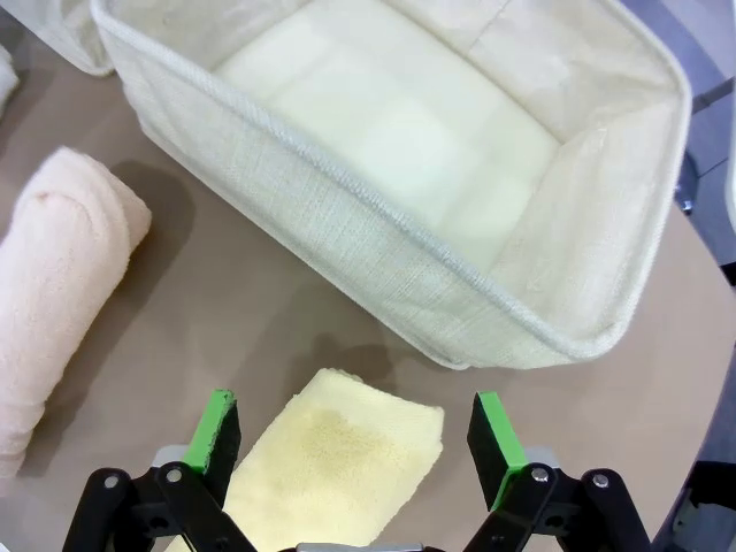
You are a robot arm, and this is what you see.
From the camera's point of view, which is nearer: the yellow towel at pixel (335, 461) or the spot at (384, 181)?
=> The yellow towel at pixel (335, 461).
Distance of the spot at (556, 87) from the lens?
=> Around 10.3 inches.
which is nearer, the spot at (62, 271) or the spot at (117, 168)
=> The spot at (62, 271).
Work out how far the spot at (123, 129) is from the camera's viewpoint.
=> Around 9.0 inches.
